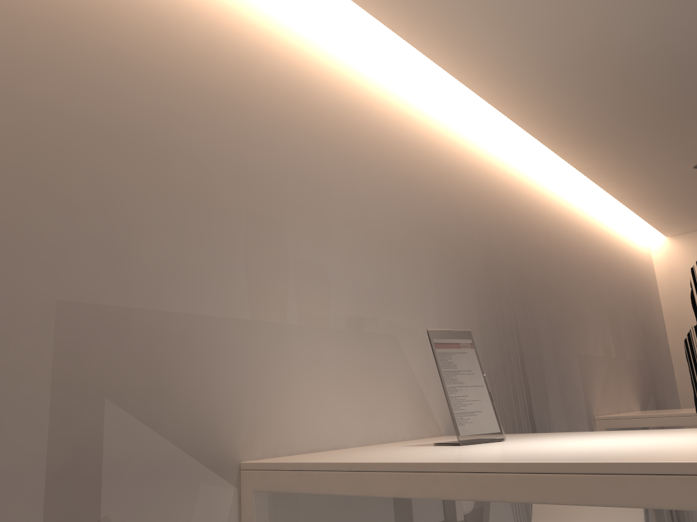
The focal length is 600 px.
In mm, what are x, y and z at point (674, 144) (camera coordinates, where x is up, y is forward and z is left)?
(680, 3516, -1901)

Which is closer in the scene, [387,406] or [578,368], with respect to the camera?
[387,406]

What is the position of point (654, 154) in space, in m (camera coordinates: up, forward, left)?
(0.64, 3.65, -1.85)

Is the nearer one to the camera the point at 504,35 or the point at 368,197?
the point at 368,197

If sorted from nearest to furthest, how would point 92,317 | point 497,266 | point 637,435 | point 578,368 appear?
point 92,317, point 637,435, point 497,266, point 578,368

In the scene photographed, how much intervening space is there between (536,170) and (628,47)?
1.21 meters

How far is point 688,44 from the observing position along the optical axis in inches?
99.2

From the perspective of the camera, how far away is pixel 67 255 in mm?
1296

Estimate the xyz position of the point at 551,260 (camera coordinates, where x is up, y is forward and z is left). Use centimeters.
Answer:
(0, 356, -120)

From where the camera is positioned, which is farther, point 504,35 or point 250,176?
point 504,35

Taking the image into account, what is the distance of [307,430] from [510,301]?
1.59m

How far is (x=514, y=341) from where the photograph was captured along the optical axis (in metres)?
2.94

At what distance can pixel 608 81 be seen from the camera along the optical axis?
2770 mm

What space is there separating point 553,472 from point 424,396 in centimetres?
122

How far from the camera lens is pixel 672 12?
2.30 meters

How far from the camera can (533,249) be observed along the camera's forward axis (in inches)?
133

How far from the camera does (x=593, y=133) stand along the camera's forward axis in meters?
3.31

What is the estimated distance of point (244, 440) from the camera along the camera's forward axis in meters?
1.56

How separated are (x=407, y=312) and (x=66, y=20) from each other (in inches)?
56.8

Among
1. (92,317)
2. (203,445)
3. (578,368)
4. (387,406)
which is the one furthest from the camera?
(578,368)

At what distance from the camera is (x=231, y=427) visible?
1534 millimetres

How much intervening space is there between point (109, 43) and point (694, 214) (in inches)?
191

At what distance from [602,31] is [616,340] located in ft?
8.22
